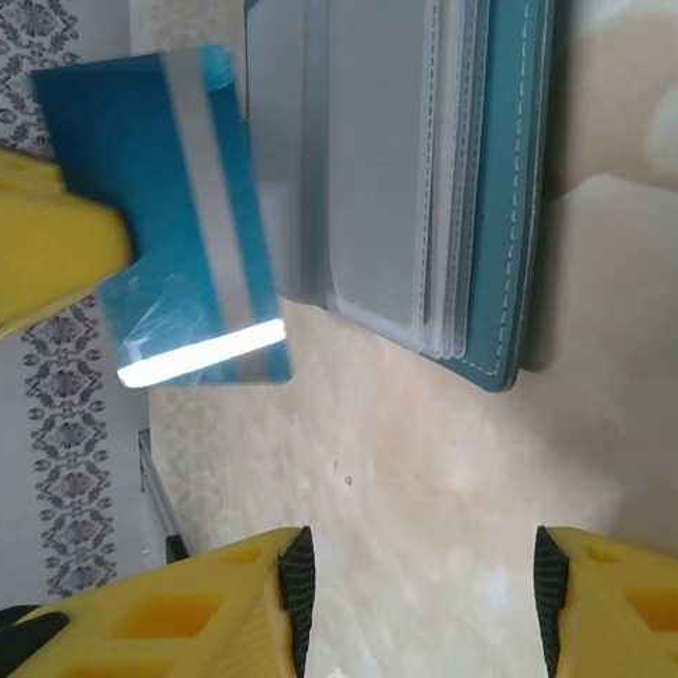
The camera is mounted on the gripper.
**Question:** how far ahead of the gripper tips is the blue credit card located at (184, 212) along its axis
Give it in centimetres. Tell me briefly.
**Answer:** 7.4 centimetres along the approach axis.

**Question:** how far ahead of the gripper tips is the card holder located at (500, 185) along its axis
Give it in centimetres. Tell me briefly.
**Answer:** 3.0 centimetres along the approach axis.

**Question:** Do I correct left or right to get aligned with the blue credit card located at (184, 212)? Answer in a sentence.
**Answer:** For the blue credit card located at (184, 212), it's left.

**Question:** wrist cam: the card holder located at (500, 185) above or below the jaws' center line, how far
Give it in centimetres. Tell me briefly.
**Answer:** Target offset 5.5 centimetres up.

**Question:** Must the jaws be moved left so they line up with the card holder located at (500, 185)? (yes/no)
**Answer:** No.

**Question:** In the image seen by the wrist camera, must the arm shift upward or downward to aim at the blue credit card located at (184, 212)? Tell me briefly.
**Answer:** Up in the wrist-cam view.

